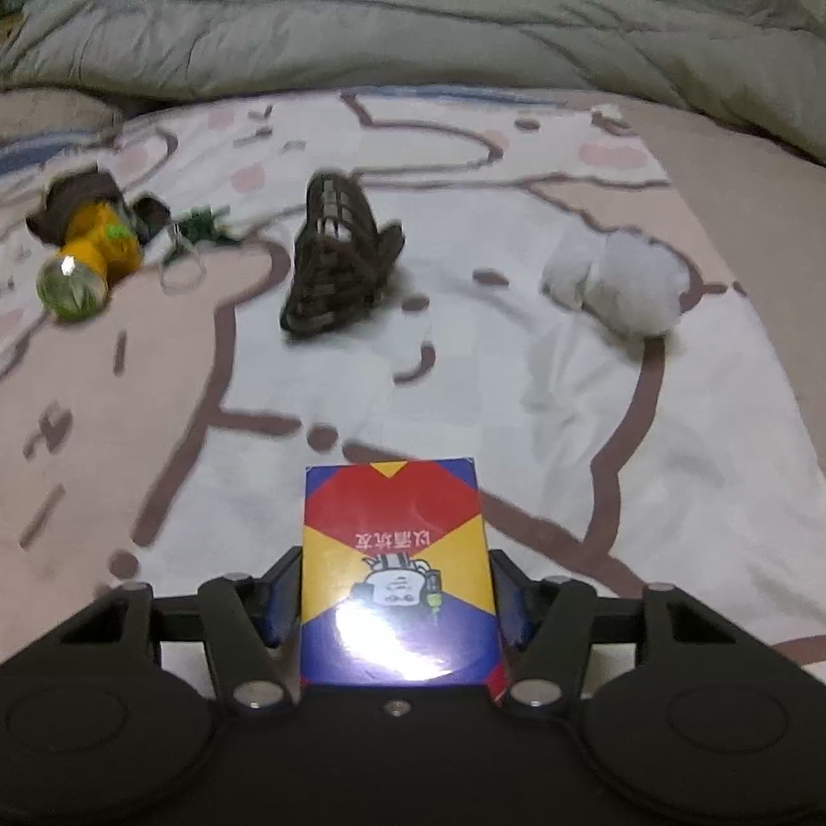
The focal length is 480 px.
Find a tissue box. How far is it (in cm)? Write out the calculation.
Location: (396, 560)
Edges: (302, 577), (490, 577)
Size in pixels = 490 - 302 = 188 px
True size ≈ 4.8 cm
Depth = focal length × true size / size in pixels = 480 × 4.8 / 188 = 12.3 cm
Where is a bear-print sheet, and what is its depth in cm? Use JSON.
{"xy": [148, 440], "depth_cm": 19.6}
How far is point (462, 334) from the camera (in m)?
0.23
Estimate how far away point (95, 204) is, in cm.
23.3
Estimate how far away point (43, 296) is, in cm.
23.4
